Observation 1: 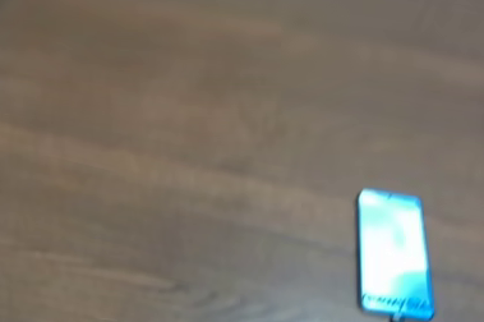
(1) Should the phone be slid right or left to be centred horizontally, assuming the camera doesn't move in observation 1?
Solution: left
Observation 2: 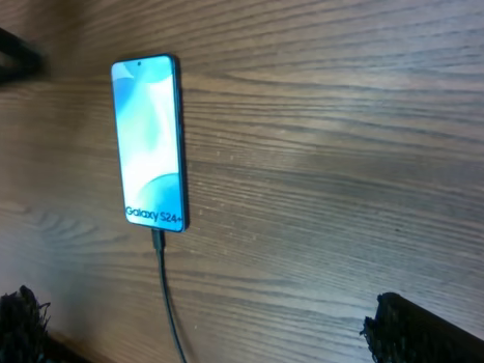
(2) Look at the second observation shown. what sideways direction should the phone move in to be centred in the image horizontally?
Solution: right
